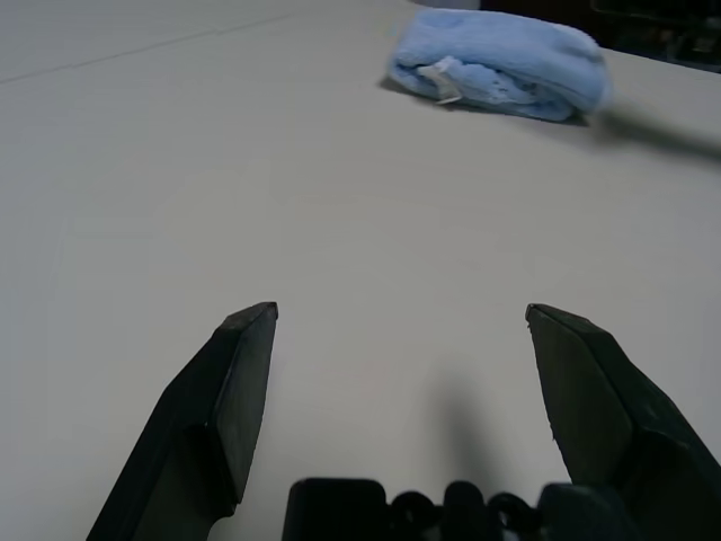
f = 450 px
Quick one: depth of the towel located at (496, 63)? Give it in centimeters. Somewhere near 37.7 cm.
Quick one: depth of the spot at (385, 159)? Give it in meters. The camera is 0.315 m from the spot at (385, 159).
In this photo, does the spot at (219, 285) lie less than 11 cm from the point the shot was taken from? no
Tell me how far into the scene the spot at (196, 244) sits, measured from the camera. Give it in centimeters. Depth: 22.5 cm.
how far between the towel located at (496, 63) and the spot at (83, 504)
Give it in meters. I'd say 0.402 m.
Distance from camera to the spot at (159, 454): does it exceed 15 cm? no
